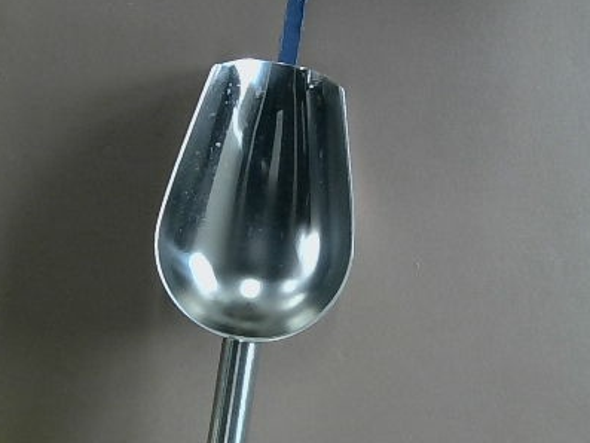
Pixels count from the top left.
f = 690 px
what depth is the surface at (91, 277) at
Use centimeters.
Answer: 38.0
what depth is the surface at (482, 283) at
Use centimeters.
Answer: 38.8
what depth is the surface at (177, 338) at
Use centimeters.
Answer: 38.3
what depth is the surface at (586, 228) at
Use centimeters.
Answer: 38.9
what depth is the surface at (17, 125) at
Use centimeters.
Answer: 37.5
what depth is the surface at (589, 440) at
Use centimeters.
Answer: 39.3
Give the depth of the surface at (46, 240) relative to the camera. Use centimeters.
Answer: 37.8
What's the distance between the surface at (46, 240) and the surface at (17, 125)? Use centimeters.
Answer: 6.6
